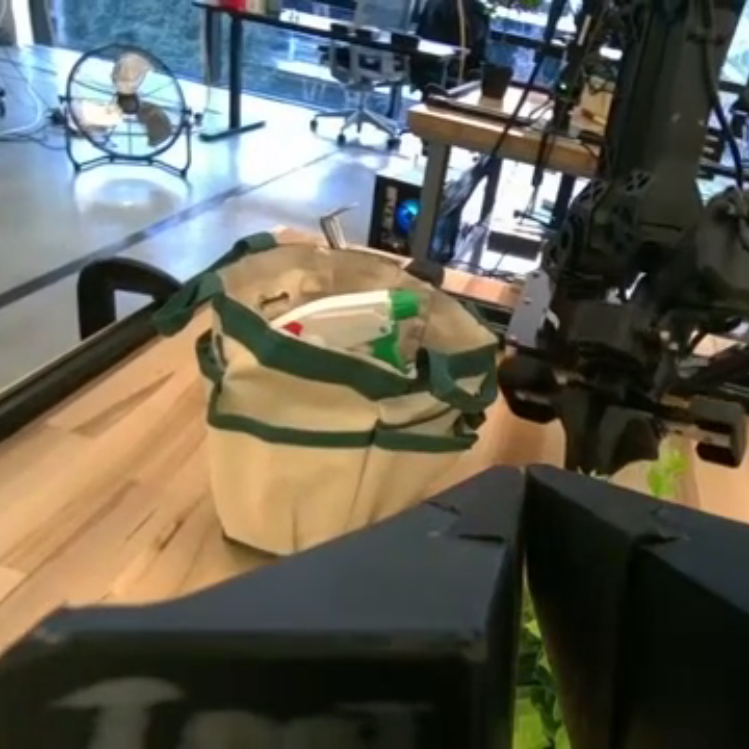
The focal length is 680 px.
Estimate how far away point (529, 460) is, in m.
0.548
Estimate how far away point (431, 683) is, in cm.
3.5
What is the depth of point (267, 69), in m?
4.887
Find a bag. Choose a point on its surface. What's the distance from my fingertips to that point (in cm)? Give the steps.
Where the fingertips would meet: pixel (524, 498), depth ≈ 11.0 cm
Bag: pixel (340, 429), depth ≈ 35.8 cm
Forward = object depth - fingertip depth = 35.8 - 11.0 = 24.8 cm
Right of the fingertips ≈ -7.5 cm
Down from the fingertips ≈ 0.7 cm
Straight-line distance = √(forward² + right² + down²) = √(24.8² + (-7.5)² + 0.7²) = 25.9 cm
